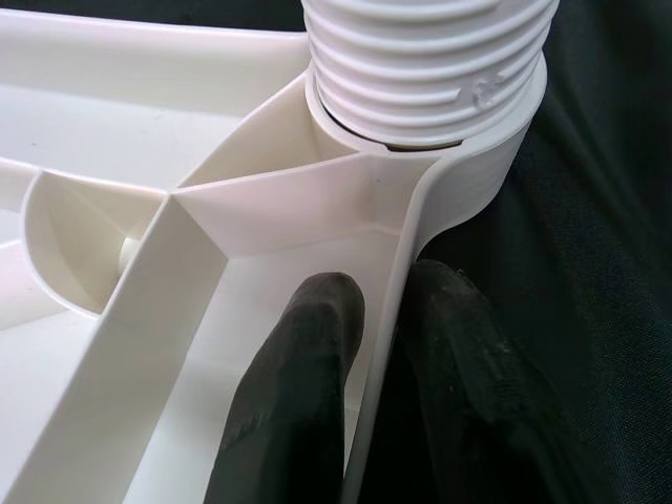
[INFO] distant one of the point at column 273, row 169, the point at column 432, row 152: the point at column 273, row 169
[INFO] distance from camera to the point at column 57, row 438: 0.093 m
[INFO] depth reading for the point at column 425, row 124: 0.089 m
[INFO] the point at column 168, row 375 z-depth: 0.124 m
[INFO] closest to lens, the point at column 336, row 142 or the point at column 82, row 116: the point at column 336, row 142
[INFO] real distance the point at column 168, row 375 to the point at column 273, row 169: 0.069 m
